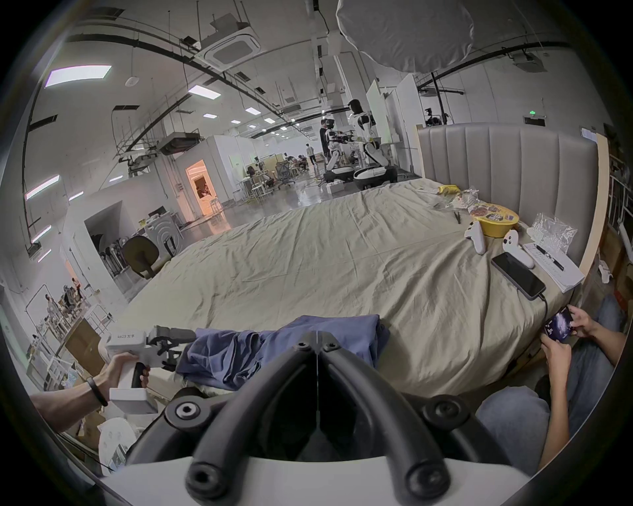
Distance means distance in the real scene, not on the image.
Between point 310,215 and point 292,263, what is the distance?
18.65 inches

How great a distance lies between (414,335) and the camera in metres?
0.286

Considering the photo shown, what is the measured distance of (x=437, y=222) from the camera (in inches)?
22.96

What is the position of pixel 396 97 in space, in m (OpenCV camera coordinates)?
(1.492, -2.906, 2.476)

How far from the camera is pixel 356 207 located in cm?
93.3

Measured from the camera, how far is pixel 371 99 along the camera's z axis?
10.710ft

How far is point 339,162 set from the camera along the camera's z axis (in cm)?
406.6

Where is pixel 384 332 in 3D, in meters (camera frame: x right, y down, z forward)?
(0.122, 0.143, 0.303)

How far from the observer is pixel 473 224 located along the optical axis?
1.434 ft

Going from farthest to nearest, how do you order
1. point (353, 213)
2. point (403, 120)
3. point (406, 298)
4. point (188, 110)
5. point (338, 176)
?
point (188, 110) > point (338, 176) > point (403, 120) > point (353, 213) > point (406, 298)

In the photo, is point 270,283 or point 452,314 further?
point 270,283

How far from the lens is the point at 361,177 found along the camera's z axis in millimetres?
2837

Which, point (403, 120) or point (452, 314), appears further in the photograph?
point (403, 120)

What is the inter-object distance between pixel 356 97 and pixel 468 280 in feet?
21.341

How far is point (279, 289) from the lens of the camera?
51.4cm

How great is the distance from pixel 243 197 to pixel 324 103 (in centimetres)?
513.2

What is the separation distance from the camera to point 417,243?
1.693 feet

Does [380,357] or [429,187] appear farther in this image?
[429,187]

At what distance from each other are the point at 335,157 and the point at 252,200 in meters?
3.467

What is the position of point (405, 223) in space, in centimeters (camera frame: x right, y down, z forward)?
(33.1, -11.0, 64.2)

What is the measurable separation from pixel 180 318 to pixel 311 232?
62.2 cm

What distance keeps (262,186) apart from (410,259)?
616.9 cm

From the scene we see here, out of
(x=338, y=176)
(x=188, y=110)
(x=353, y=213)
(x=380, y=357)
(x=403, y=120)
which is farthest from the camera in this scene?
(x=188, y=110)
